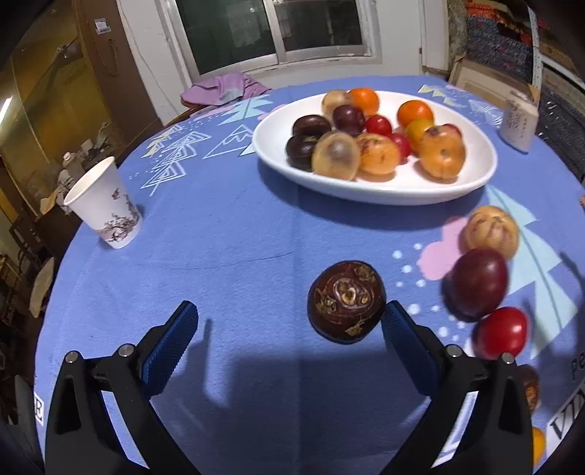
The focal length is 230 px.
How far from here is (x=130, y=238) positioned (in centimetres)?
20.0

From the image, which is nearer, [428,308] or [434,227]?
[428,308]

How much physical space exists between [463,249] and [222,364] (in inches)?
6.93

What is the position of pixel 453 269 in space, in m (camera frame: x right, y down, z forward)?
(0.094, 0.016, 0.103)

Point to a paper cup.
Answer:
(104, 204)

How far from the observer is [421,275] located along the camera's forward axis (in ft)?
0.40

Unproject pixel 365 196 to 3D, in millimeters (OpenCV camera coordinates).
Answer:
(48, -28, 134)

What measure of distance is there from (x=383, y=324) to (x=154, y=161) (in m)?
0.41

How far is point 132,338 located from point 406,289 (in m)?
0.19

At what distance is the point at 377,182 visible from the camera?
0.553ft

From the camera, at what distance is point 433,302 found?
0.11 metres

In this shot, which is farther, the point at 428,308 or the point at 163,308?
the point at 163,308

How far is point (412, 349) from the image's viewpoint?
0.243 feet

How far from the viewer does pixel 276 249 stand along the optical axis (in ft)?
0.52

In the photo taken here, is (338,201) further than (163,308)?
Yes

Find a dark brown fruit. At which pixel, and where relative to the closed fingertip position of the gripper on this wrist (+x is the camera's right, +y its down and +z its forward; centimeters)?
(346, 300), offset (2.6, -0.8, -3.4)

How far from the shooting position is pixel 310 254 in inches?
5.87

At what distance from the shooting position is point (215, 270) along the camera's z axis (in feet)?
0.51

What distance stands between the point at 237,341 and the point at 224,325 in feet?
0.05
